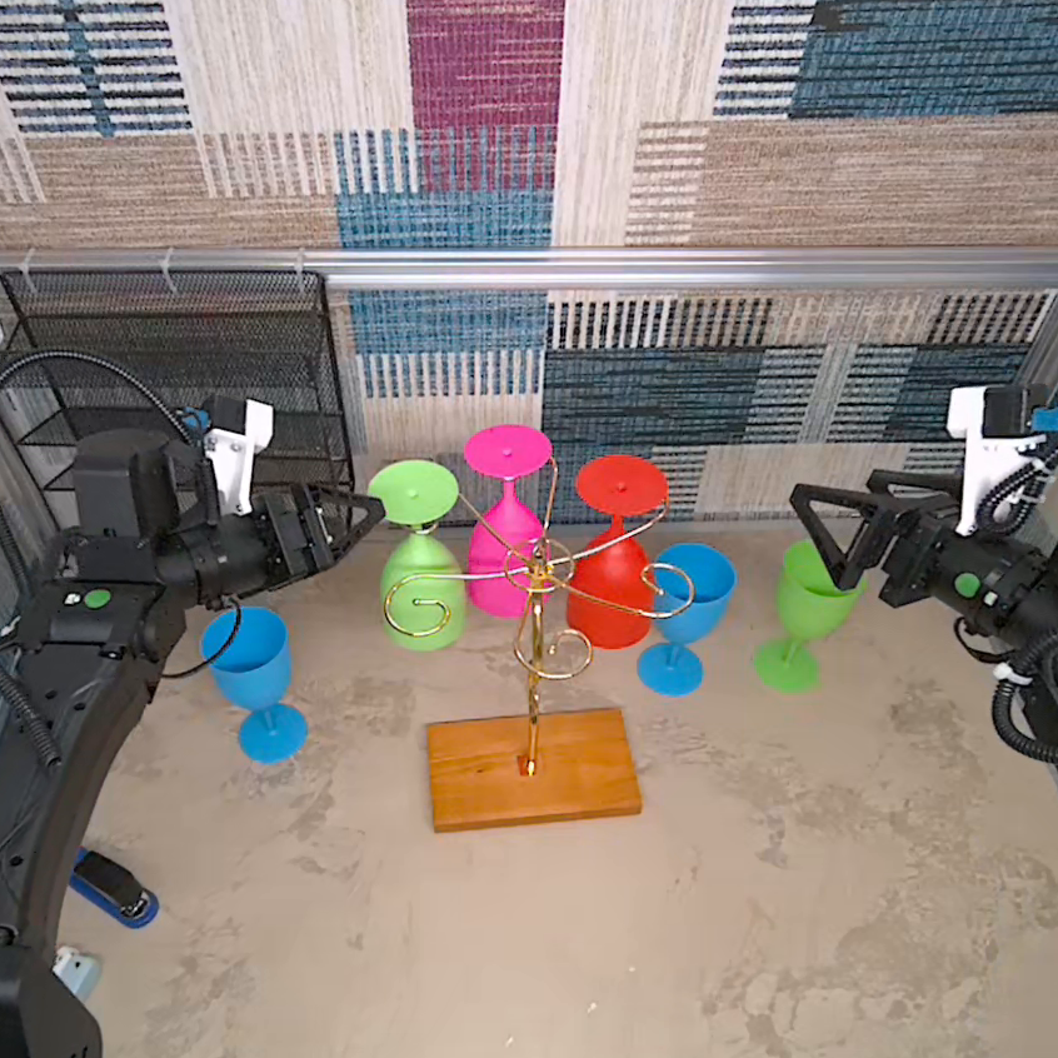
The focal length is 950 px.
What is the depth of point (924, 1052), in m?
0.83
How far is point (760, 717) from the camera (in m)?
1.05
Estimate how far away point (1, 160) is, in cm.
88.0
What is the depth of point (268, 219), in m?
0.93
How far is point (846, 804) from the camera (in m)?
0.97
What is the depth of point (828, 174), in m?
0.91
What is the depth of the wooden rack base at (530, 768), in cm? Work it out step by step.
Opposite edges: (426, 778), (634, 758)
Physical span ~ 22.0 cm
Span in pixels = sqrt((634 - 426)**2 + (778 - 758)**2) = 209 px
Depth = focal length * physical span / span in pixels = 950 * 22.0 / 209 = 100.0 cm
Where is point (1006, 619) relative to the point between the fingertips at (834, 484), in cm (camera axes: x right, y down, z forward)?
7.3, 9.8, -9.1
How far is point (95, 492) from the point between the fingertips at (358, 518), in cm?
22.6
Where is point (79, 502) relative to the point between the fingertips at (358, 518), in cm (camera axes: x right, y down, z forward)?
-15.1, 0.9, -17.4
